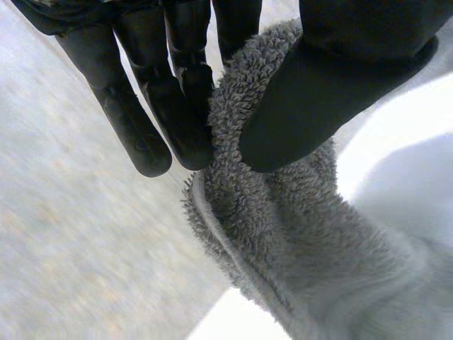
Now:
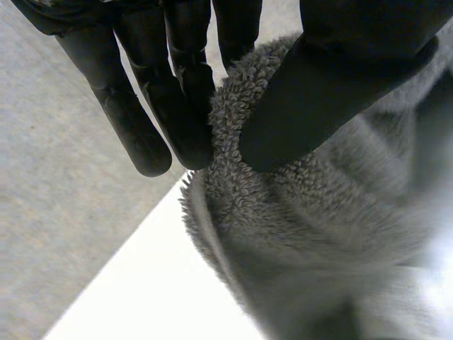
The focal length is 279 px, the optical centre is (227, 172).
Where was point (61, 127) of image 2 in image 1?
[144, 206]
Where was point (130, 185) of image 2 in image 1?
[205, 265]
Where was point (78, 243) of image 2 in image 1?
[151, 328]
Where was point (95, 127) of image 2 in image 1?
[176, 205]
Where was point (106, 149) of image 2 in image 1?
[184, 227]
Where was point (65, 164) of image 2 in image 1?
[145, 243]
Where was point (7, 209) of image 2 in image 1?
[89, 288]
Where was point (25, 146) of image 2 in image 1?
[112, 225]
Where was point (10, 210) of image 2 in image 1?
[92, 289]
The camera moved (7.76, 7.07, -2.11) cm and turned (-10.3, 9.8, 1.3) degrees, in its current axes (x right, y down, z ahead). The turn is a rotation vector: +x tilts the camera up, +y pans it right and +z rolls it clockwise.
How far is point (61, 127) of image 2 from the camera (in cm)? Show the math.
Same point in image 1: (144, 206)
Lens distortion: small
With the camera's turn undone = (144, 206) rotated by (10.3, -9.8, -1.3) degrees = (90, 159)
Disparity in y = 159 − 127 = 32 px
Pixels from centre = 159 − 172 = -13 px
Depth = (focal length × move down − pixels from centre × move ahead) / disparity = (279 × 7.07 − (-13) × (-2.11)) / 32 = (1972.53 − 27.43) / 32 = 1945.1 / 32 = 60.8 cm
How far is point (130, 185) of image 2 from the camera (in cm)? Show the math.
Same point in image 1: (205, 265)
Lens distortion: small
With the camera's turn undone = (205, 265) rotated by (10.3, -9.8, -1.3) degrees = (159, 215)
Disparity in y = 215 − 185 = 30 px
Pixels from centre = 215 − 172 = 43 px
Depth = (focal length × move down − pixels from centre × move ahead) / disparity = (279 × 7.07 − 43 × (-2.11)) / 30 = (1972.53 − (-90.73)) / 30 = 2063.26 / 30 = 68.8 cm
